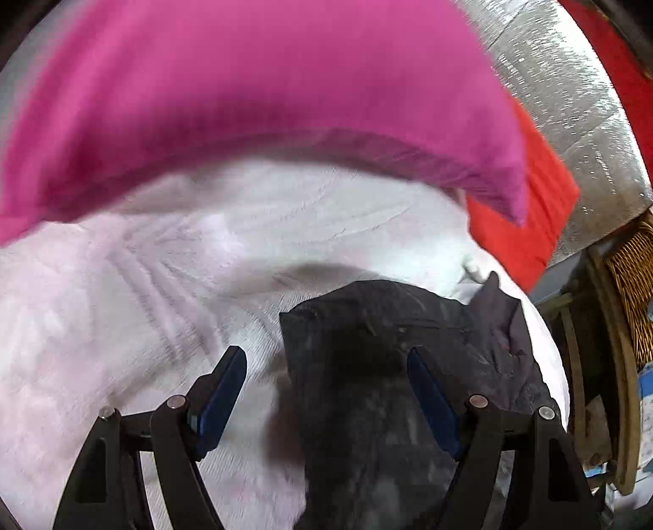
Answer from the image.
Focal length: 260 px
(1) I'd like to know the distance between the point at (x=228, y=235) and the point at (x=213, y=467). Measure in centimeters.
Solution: ~15.8 cm
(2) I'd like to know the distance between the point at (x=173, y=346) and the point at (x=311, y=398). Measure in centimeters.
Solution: ~8.4 cm
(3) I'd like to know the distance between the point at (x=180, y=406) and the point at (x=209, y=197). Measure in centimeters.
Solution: ~17.1 cm
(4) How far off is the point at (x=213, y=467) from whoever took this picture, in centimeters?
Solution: ~9.9 cm
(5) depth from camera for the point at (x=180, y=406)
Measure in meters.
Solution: ~0.063 m
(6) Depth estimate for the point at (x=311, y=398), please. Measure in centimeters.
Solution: ~12.6 cm
